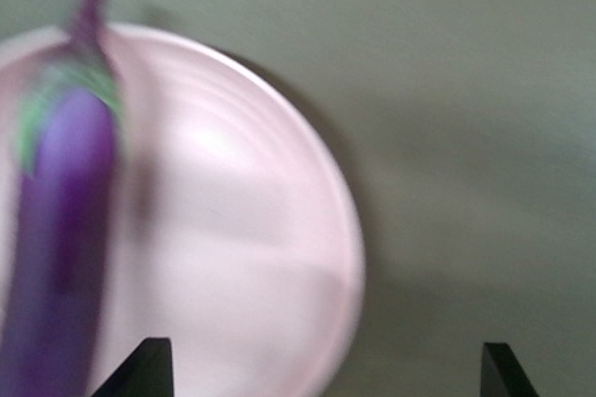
Query: How far do I need to slide sideways to line up with the purple eggplant at (57, 236)? Answer in a sentence.
Result: It comes to 101 mm to the left.
Query: Ignoring left-right and up-down, how far ahead of the fingers along the approach axis is the pink plate at (233, 251)? Tell me briefly.
Result: Around 80 mm forward.
Query: What translation, sideways and vertical only, points the jaws at the pink plate at (233, 251)? Reply in plain English.
Result: Needs 48 mm to the left and 19 mm up to point at the pink plate at (233, 251).
Query: how far ahead of the gripper tips is the purple eggplant at (57, 236) along its axis
Tell me briefly.
Result: Roughly 30 mm.
Query: In the image, to point at the purple eggplant at (57, 236), up or down for the end effector? Tell me briefly.
Result: Up, as the camera sees it.
